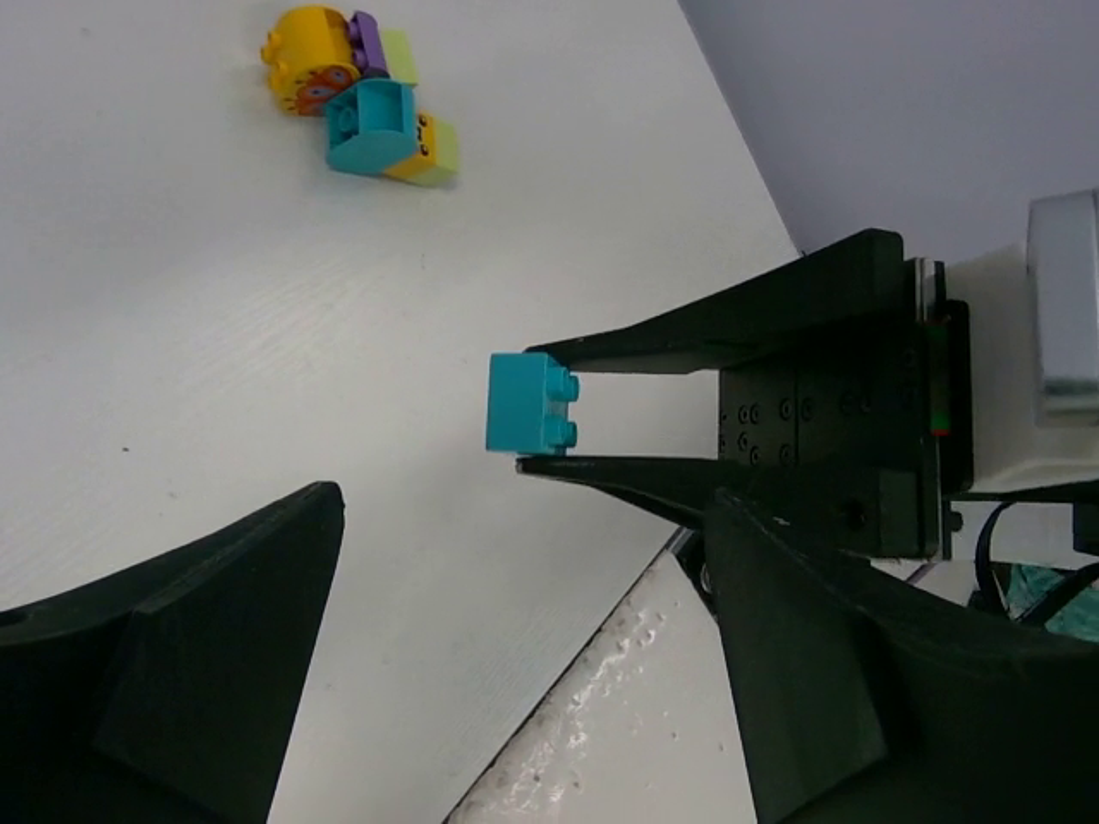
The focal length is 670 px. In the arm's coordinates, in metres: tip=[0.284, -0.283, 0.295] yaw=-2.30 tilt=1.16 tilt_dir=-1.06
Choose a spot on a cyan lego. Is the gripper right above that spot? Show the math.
Cyan lego: at (533, 390)
Spot straight below the gripper: (235, 518)
Error right in the picture ~ 0.035 m
Error up in the picture ~ 0.036 m
Picture right, in the arm's axes = (cos(yaw), sin(yaw)) = (cos(-2.30), sin(-2.30)) = (-0.666, -0.746)
Picture up, in the arm's axes = (-sin(yaw), cos(yaw)) = (0.746, -0.666)
Move = error right * picture right + error up * picture up = 0.035 * (-0.666, -0.746) + 0.036 * (0.746, -0.666) = (0.004, -0.050) m
New position = tip + move = (0.284, -0.283) + (0.004, -0.050) = (0.288, -0.333) m
Distance to move = sqrt(0.004**2 + (-0.050)**2) = 0.050 m
Lined up (within 0.02 m)? 0.050 >= 0.02, so no
